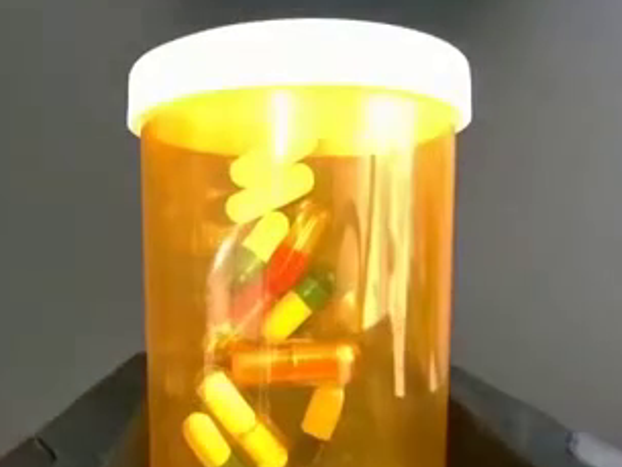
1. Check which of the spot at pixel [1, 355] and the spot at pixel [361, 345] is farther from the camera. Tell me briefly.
The farther one is the spot at pixel [1, 355].
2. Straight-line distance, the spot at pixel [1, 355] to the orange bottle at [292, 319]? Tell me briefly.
The distance is about 0.192 meters.
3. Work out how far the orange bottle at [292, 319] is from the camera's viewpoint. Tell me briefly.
I'd say 0.077 meters.
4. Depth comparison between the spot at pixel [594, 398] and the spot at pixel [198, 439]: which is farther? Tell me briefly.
The spot at pixel [594, 398] is more distant.
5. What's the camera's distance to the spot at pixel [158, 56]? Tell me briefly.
Estimated at 0.083 meters.
